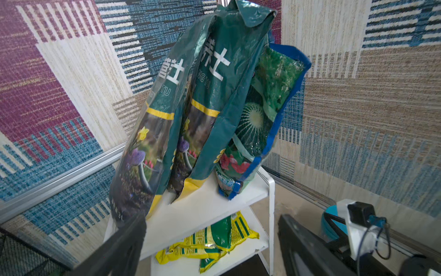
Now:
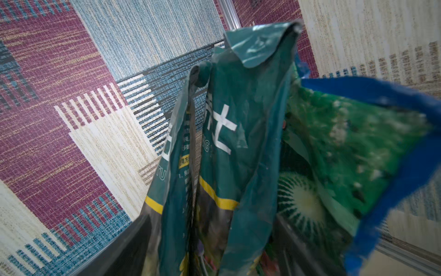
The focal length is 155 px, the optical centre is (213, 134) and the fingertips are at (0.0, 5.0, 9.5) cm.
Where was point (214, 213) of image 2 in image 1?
[202, 120]
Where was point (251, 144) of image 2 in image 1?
[237, 74]
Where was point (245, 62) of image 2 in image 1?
[246, 23]
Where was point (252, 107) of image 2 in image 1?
[242, 52]
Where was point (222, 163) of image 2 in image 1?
[215, 87]
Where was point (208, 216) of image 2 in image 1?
[197, 123]
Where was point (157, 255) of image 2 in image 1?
[165, 146]
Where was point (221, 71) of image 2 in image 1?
[226, 25]
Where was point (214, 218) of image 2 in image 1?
[202, 123]
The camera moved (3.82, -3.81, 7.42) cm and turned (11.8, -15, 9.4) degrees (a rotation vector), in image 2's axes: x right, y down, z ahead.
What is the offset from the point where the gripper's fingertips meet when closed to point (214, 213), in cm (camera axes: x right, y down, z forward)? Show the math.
Same point in image 1: (202, 120)
Lens distortion: small
Without the rotation = (202, 120) rotated by (-11.8, 15, -9.4) degrees = (243, 151)
Parallax in y = 151 − 213 = -62 px
Pixels from centre = 151 − 134 = 17 px
Depth = (focal length × move down − pixels from centre × move ahead) ÷ parallax = (155 × (-3.81) − 17 × 7.42) ÷ (-62) = (-590.55 − 126.14) ÷ (-62) = -716.69 ÷ (-62) = 11.6 cm
Right of the camera ≈ 0.1 cm
Down from the camera ≈ 5.6 cm
From the fingertips = (right, down, depth) − fingertips = (0.1, 5.6, 11.6) − (0.0, 5.0, 9.5) = (0.1, 0.6, 2.1) cm
Between the fingers? no
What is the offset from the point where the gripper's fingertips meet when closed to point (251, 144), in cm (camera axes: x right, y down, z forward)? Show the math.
Same point in image 1: (237, 74)
Lens distortion: small, but non-square pixels can throw off triangulation
Depth ≈ 9.0 cm
Right of the camera = (x − centre x) × depth ÷ focal length = (251 − 213) × 9.0 ÷ 155 = 2.2 cm
Down from the camera = (y − centre y) × depth ÷ focal length = (144 − 134) × 9.0 ÷ 155 = 0.6 cm
From the fingertips = (right, down, depth) − fingertips = (2.2, 0.6, 9.0) − (0.0, 5.0, 9.5) = (2.2, -4.4, -0.5) cm
Between the fingers? no
